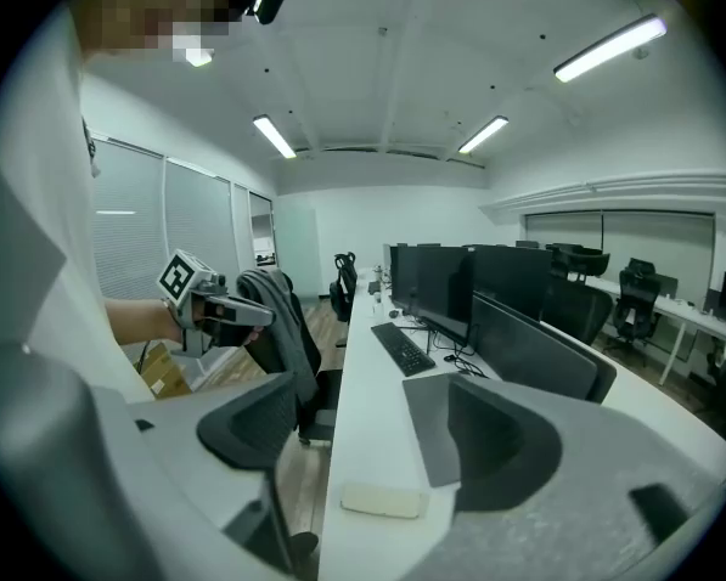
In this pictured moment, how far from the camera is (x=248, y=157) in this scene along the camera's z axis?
8.162 feet

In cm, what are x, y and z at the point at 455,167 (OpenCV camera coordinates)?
(227.6, -304.1, 368.5)

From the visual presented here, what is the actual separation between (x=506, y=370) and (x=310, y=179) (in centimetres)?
459.3

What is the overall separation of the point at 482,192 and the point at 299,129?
14.667ft

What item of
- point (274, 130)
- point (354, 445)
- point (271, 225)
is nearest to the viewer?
point (354, 445)

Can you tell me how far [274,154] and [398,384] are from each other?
4.851m

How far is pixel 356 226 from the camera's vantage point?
3.938 meters

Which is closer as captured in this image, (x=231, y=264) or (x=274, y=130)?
(x=274, y=130)

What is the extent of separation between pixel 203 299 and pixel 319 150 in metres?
4.291

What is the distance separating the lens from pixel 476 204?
382.8 centimetres

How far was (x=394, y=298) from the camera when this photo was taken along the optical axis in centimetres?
115.6

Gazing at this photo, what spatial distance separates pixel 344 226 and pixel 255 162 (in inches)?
88.53

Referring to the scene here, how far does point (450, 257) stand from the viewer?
0.644 meters

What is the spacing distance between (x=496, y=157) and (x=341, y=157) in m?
3.673

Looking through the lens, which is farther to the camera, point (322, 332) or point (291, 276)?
point (291, 276)

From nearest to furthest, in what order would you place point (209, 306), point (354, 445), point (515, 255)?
point (209, 306), point (354, 445), point (515, 255)

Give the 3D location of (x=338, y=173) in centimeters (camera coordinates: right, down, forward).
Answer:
(-56.3, -266.4, 370.3)

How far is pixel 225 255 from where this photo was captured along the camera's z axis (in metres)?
2.203

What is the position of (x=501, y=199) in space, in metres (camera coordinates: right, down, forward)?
(2.836, -1.842, 2.953)

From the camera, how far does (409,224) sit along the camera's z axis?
154.75 inches

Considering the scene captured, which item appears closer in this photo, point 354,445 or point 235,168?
point 354,445

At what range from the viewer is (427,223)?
12.879 ft

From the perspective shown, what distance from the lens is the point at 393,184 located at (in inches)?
148.23
